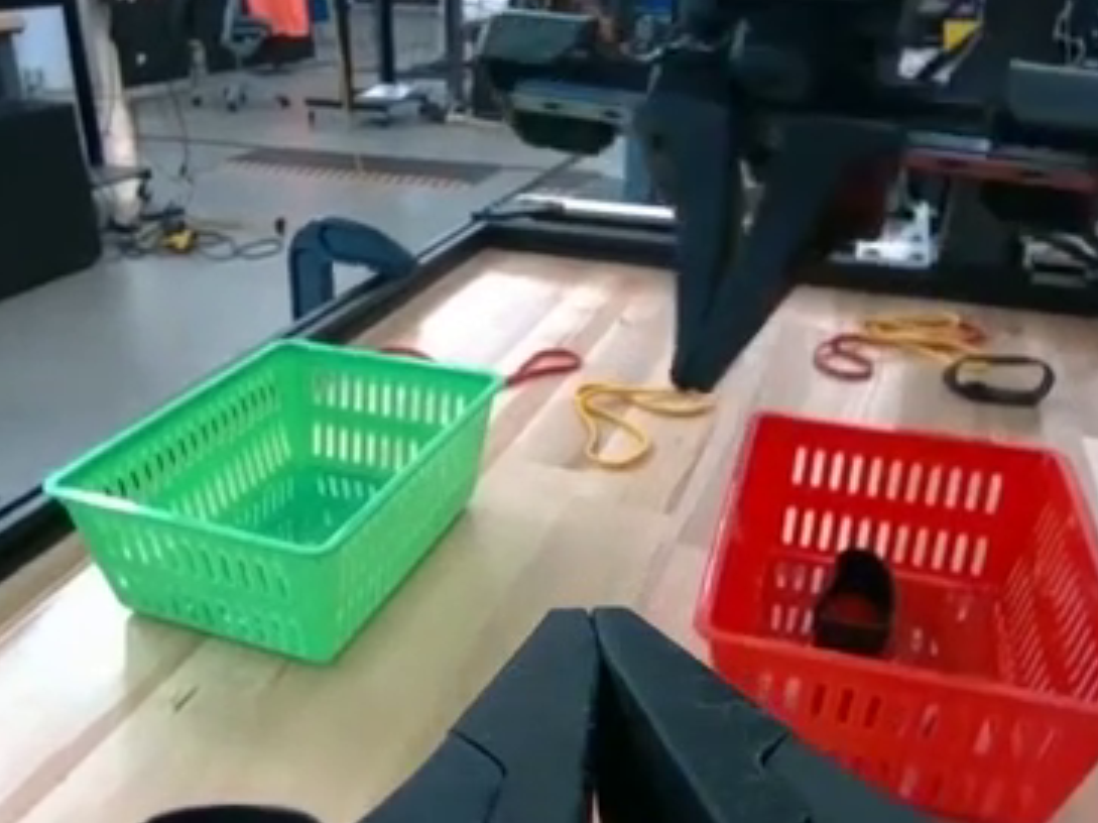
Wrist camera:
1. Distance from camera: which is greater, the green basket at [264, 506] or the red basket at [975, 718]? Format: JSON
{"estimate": "green basket"}
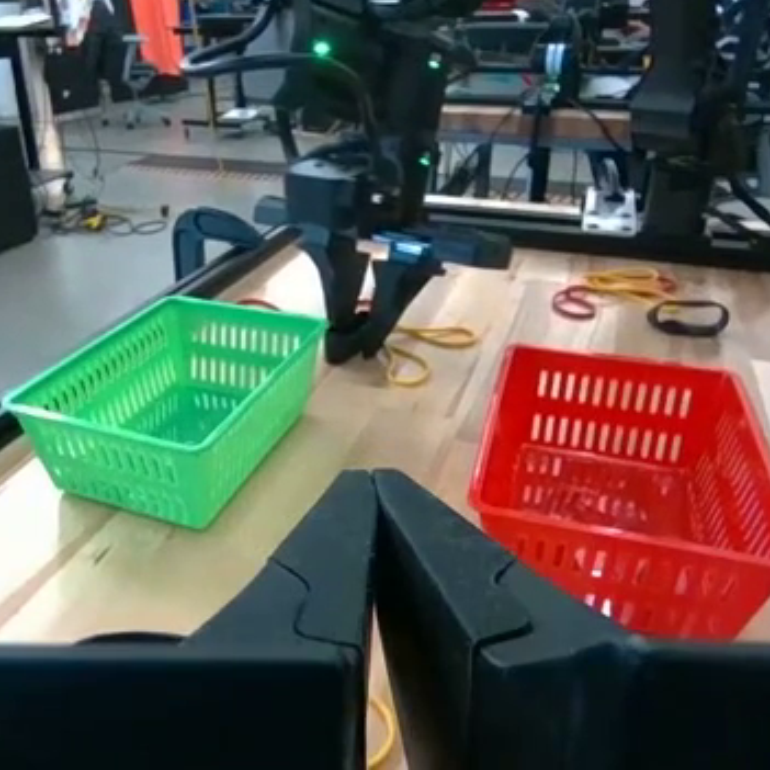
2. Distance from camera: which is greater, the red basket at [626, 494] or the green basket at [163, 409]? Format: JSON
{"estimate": "green basket"}
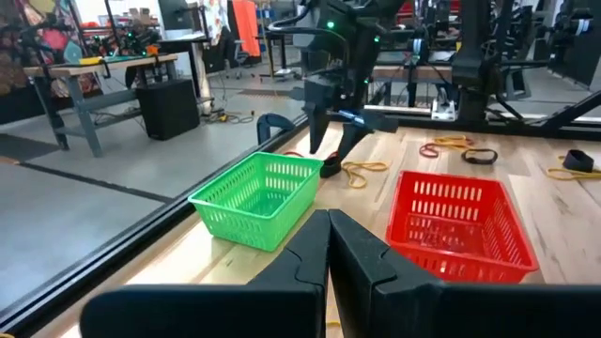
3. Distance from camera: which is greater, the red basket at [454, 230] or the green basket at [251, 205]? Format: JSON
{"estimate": "green basket"}
